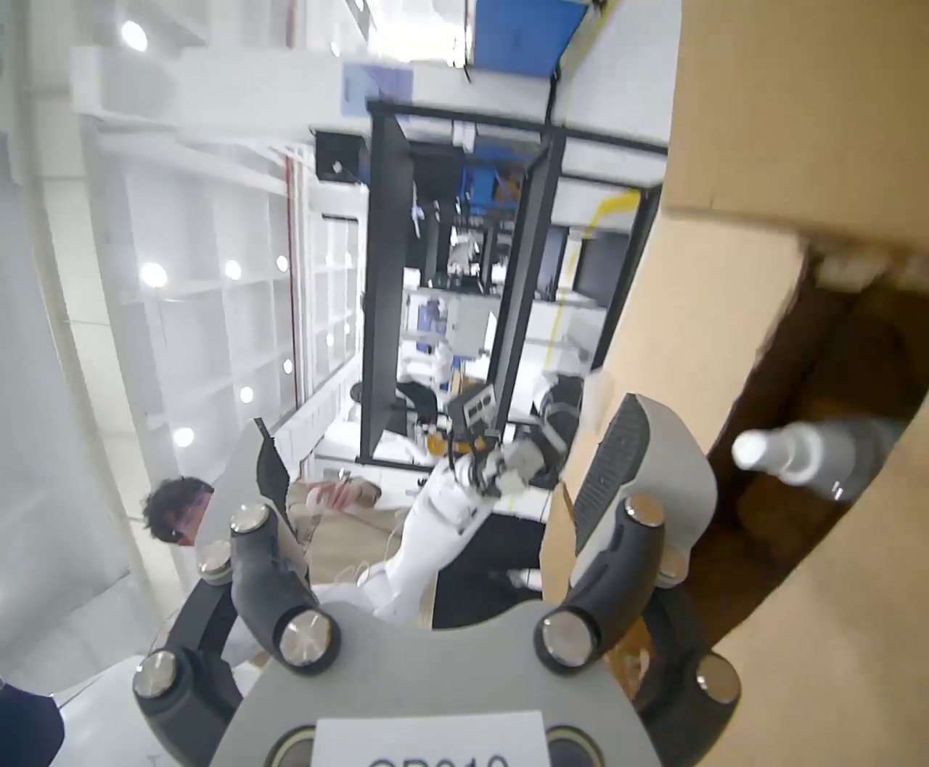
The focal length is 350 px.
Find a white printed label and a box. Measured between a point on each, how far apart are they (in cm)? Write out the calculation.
White printed label: at (488, 739), depth ≈ 4.6 cm
Box: at (801, 118), depth ≈ 9.4 cm
Difference across the image ≈ 16.8 cm
Depth difference = 9.4 − 4.6 = 4.8 cm
Straight-line distance = √(difference across the image² + depth difference²) = √(16.8² + 4.8²) = 17.5 cm
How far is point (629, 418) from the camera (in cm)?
9.2
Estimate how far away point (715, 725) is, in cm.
5.6
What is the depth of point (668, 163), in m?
0.17
